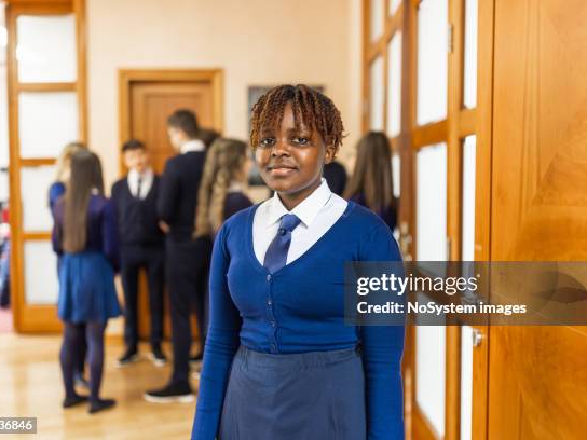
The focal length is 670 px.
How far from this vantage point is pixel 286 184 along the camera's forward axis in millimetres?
1245

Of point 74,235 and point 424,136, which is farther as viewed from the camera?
point 74,235

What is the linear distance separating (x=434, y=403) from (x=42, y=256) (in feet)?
12.5

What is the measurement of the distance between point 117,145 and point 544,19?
433 centimetres

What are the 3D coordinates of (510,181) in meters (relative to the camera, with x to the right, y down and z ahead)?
(0.46, -0.08, 1.43)

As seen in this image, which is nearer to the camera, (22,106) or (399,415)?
(399,415)

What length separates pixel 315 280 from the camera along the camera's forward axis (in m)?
1.22

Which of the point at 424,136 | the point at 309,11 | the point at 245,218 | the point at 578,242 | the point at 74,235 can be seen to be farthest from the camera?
the point at 309,11

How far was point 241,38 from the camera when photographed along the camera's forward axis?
17.0ft

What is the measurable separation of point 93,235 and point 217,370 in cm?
234

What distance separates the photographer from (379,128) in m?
4.25

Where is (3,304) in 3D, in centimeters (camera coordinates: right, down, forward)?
(-298, 87, 683)

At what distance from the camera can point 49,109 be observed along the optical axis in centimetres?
538

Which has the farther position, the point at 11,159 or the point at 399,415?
the point at 11,159

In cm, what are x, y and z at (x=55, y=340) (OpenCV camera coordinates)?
(-189, 96, 528)

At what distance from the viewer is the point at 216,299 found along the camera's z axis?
1360 mm

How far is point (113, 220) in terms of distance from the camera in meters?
3.53

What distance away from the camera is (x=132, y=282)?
4654 mm

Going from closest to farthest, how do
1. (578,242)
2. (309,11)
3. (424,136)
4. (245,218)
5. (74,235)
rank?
(578,242) < (245,218) < (424,136) < (74,235) < (309,11)

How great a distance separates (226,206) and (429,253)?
1204 millimetres

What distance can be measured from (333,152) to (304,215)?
0.15 metres

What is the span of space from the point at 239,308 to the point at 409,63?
2100 millimetres

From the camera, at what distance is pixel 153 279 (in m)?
4.63
